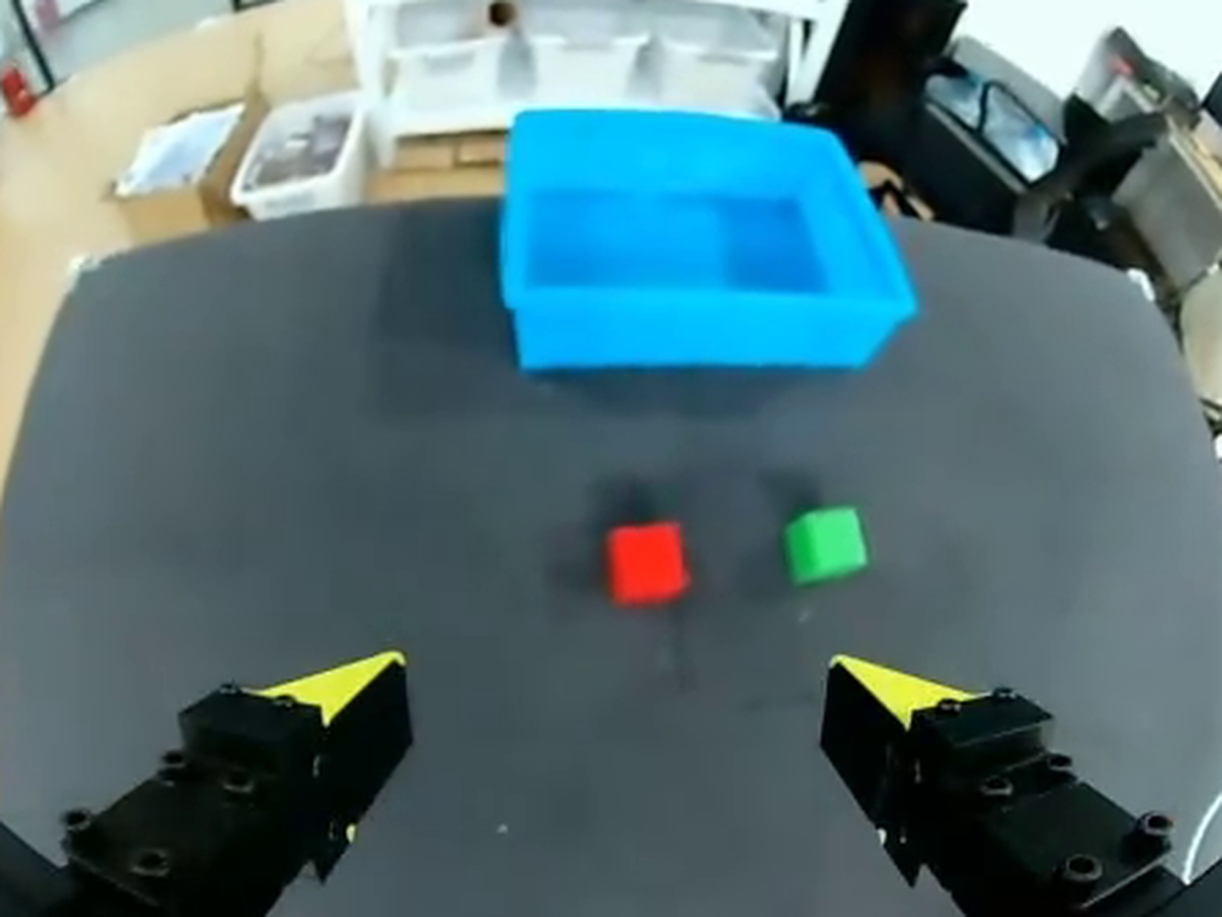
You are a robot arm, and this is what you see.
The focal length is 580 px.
Would swinging the camera right bring the green cube at (825, 541) closer to the middle of the image? yes
Which would be less likely to stick out past the edges of a small coaster if placed on it, the red cube at (650, 569) or the blue box at (666, 236)? the red cube
If I add a logo on one half, which half makes it overlap the green cube at (825, 541), right or left? right
Standing equally far from each, which of the blue box at (666, 236) or the red cube at (650, 569) would call for the longer focal length to fill the shot? the red cube
